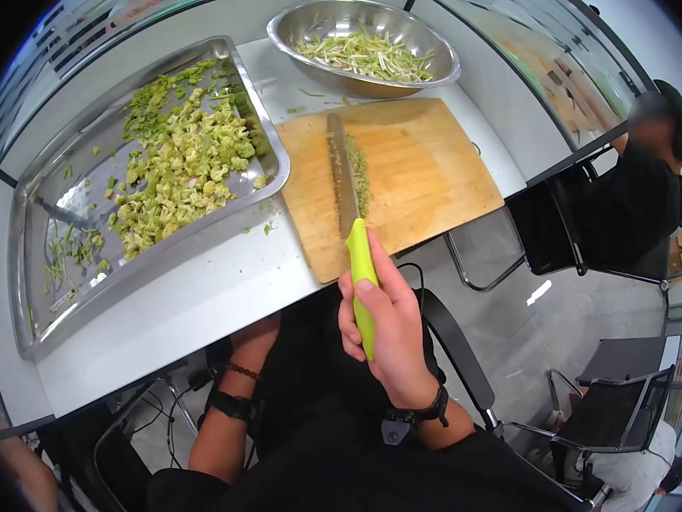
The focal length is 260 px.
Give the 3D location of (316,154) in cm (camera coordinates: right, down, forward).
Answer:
(-3.2, -12.9, 31.8)

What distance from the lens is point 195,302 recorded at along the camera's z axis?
270mm

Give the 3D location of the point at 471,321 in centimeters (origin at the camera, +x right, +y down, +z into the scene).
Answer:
(64.1, 31.7, 115.1)

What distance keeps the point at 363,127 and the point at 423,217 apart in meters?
0.150

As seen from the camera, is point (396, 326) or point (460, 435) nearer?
point (396, 326)

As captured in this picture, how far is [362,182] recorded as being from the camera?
304mm

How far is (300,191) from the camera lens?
303 mm

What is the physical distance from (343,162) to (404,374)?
228 mm

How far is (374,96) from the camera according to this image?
0.374m

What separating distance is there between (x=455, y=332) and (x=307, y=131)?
39.5 cm

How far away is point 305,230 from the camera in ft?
0.957

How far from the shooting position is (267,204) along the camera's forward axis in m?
0.310

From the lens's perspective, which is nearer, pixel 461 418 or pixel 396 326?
pixel 396 326

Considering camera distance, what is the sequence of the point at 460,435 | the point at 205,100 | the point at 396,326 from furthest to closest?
the point at 205,100 → the point at 460,435 → the point at 396,326

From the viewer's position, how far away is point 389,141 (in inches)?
13.19

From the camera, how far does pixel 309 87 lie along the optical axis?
0.358 meters

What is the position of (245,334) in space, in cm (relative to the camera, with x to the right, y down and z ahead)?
(-16.2, 13.1, 40.8)

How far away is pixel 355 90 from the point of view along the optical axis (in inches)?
14.48

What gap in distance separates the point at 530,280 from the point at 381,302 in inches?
57.58

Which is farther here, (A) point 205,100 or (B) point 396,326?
(A) point 205,100

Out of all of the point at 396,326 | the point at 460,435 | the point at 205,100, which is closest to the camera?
the point at 396,326

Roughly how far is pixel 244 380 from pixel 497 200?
484 mm

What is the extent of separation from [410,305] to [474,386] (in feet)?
1.029
